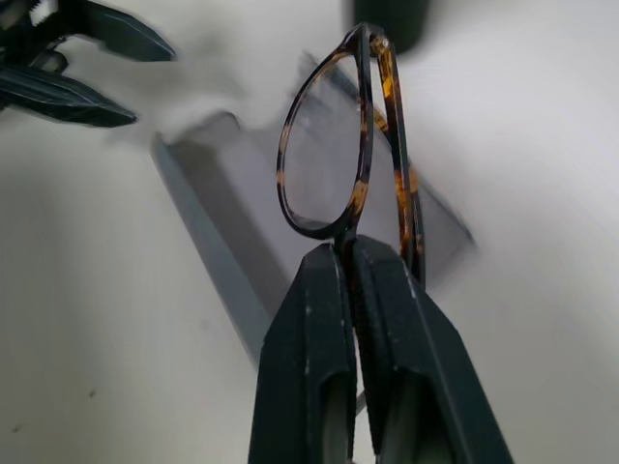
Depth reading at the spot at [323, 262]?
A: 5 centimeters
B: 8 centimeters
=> B
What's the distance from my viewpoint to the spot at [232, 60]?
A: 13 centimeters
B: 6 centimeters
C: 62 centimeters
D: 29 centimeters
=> D
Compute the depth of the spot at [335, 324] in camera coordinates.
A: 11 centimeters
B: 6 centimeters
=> B
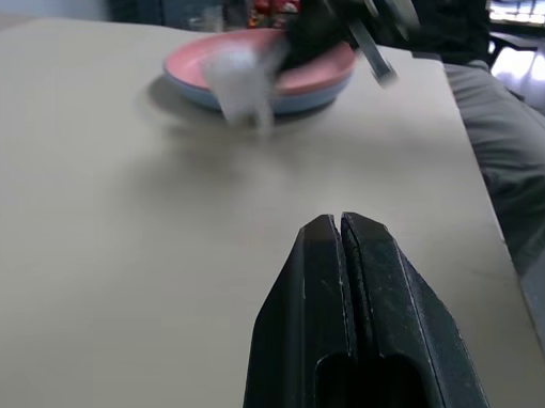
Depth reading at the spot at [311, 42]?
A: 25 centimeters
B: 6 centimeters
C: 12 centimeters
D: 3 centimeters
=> A
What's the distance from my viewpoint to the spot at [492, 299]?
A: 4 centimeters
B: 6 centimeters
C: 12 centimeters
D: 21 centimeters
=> D
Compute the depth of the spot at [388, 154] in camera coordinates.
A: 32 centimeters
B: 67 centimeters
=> A
